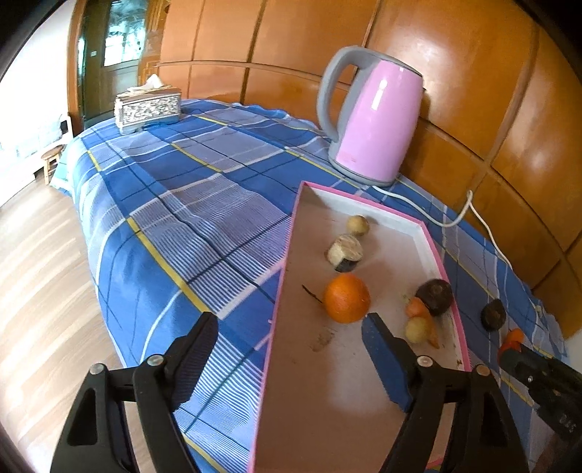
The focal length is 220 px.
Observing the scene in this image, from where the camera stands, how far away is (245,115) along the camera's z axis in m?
0.548

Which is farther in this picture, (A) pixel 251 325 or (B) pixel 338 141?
(B) pixel 338 141

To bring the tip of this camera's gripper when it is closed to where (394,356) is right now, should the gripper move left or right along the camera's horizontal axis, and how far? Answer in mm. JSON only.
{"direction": "right", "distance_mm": 41}

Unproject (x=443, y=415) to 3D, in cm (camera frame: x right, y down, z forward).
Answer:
(14.4, 15.2, 12.9)

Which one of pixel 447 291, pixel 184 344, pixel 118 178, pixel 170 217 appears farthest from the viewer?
pixel 118 178

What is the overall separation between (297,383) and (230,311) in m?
0.075

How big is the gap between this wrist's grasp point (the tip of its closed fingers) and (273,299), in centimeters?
5.4

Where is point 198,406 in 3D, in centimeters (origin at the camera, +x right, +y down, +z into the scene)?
(-7.2, 12.2, 13.6)

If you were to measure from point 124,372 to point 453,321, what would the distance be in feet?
0.871

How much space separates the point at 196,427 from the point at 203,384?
4.7 cm

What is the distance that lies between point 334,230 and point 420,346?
0.163 metres

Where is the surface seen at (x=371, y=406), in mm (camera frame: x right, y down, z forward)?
(63, 118, 135)

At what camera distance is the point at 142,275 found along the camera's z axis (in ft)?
0.570

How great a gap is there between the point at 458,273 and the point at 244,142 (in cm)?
45.8

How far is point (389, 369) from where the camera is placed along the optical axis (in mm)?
74

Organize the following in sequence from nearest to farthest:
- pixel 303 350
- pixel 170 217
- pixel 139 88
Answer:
pixel 303 350, pixel 170 217, pixel 139 88

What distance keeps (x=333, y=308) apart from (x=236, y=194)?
19.1 centimetres

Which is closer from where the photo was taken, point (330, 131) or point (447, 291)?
point (447, 291)

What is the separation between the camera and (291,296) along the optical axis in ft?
0.621

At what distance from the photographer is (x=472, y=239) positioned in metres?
0.376

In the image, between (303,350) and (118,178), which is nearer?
(303,350)

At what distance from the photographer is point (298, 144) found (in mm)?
445

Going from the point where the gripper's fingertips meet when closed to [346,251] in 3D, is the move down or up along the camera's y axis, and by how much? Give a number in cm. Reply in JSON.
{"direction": "up", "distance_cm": 3.7}

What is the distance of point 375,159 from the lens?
0.345 meters

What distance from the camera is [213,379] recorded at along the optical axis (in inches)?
5.44

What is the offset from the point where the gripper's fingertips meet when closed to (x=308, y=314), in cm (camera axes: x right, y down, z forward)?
(1.6, 1.6, 5.0)

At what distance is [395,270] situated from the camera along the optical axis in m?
0.242
